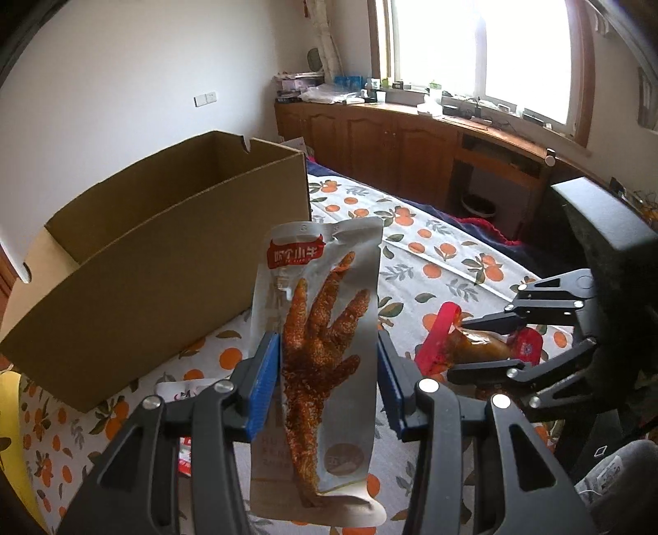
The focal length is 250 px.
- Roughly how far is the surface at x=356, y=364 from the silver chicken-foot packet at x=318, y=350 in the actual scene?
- ~1.8 centimeters.
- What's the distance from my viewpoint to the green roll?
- Not found.
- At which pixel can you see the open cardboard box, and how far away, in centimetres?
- x=164, y=263, 14.1 centimeters
